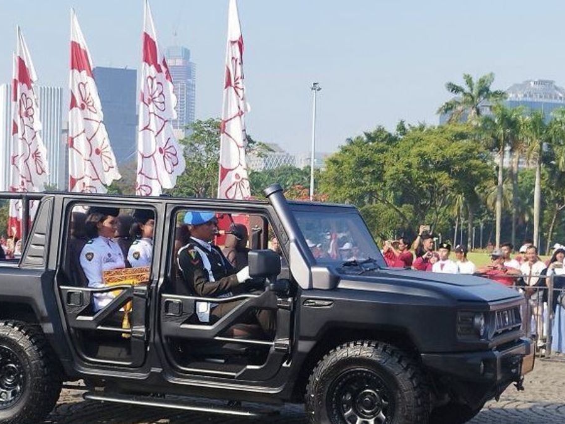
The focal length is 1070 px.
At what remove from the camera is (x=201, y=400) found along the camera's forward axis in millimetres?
10125

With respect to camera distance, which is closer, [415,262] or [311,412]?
[311,412]

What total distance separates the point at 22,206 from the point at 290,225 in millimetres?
2465

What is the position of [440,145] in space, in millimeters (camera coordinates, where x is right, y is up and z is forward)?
(9626, 4057, 65617)

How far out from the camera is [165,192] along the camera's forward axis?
2467cm

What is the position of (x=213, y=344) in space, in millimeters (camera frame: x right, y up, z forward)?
(-535, -1022, 8283)

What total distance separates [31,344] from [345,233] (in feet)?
8.92

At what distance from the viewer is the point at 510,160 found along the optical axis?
257ft

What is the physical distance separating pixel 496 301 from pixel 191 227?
2.45 metres

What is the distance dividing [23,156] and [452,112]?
52230 mm

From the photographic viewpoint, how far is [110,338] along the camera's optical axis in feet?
28.5

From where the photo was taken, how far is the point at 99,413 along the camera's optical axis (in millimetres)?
9684

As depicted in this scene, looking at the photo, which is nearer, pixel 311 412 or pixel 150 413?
pixel 311 412

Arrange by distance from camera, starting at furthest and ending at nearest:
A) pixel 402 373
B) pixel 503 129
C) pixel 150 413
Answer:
pixel 503 129 → pixel 150 413 → pixel 402 373

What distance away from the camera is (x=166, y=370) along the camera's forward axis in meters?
8.33

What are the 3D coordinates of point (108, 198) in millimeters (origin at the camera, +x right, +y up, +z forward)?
(-1409, 112, 8703)

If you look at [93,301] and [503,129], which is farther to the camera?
[503,129]

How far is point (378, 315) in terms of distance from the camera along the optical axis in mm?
7755

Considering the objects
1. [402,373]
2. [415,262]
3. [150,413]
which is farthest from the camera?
[415,262]

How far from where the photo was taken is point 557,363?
15861 mm

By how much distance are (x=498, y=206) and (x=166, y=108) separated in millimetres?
53631

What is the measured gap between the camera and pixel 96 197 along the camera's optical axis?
8.80 meters

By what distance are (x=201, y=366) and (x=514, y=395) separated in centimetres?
485
